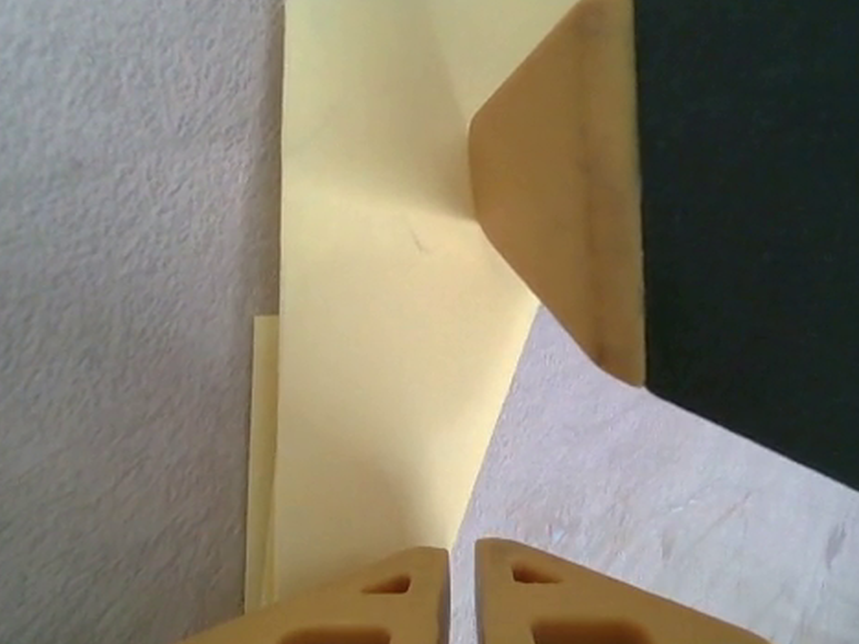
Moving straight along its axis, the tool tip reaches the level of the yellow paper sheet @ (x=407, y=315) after 2.1cm.
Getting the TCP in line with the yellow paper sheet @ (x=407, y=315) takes 0.7cm left and 2.7cm up.
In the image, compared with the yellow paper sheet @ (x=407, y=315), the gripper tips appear lower.
